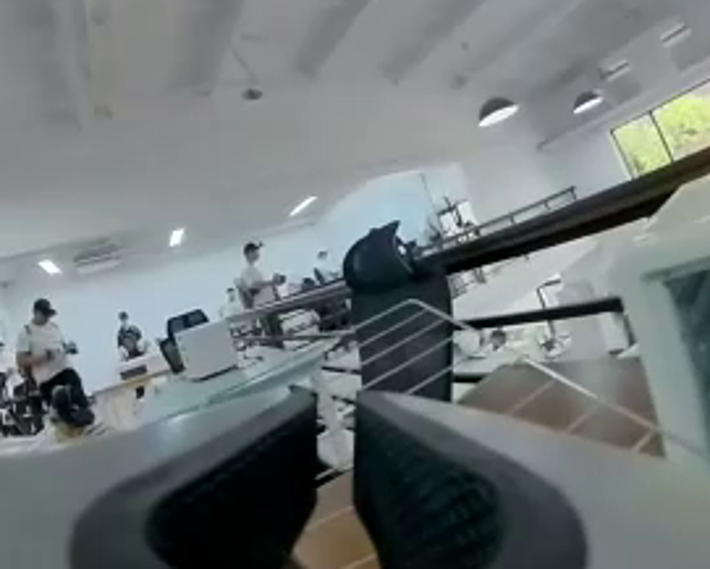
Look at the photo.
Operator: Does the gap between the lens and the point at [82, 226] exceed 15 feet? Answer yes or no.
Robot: No
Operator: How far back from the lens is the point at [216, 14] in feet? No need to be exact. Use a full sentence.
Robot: The range from the camera to the point at [216, 14] is 9 feet.
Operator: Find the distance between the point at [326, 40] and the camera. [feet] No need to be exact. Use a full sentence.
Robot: From the viewpoint of this photo, the point at [326, 40] is 13 feet away.
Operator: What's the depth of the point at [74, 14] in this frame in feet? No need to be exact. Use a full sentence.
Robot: The point at [74, 14] appears at a camera distance of 7 feet.
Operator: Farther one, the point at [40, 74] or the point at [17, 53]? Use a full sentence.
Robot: Looking at the point at [40, 74] and the point at [17, 53], the one further back is the point at [40, 74].
